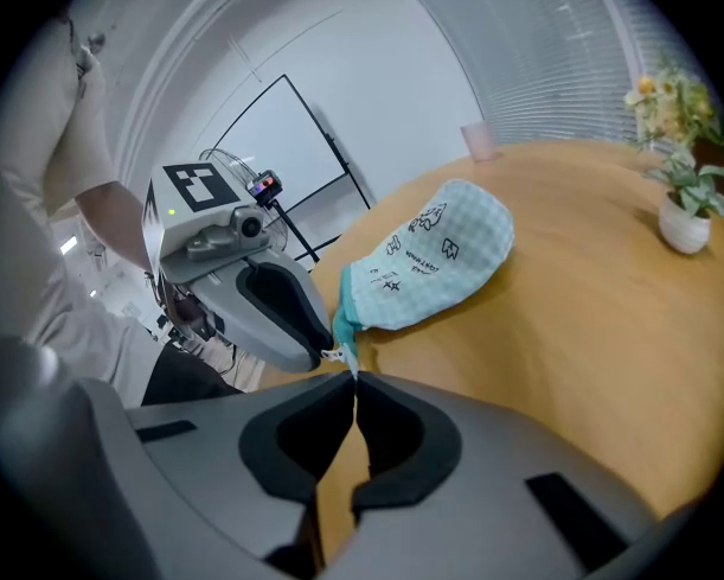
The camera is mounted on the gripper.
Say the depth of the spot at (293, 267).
16.3 centimetres
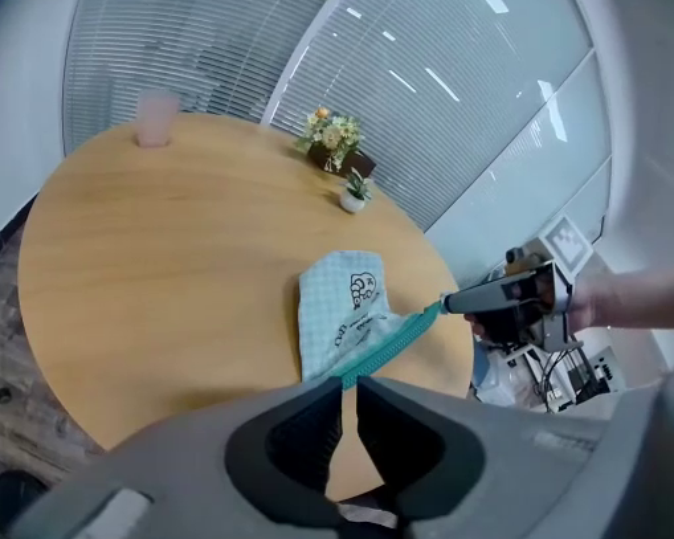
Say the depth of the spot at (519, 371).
208.9 centimetres
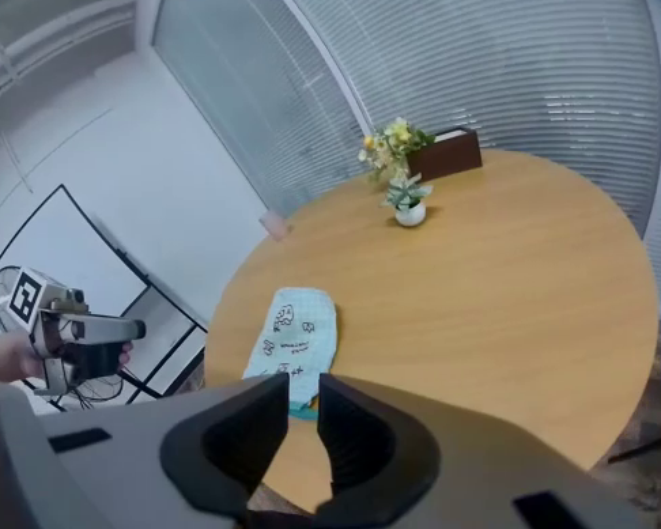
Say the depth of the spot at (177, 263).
143.9 centimetres
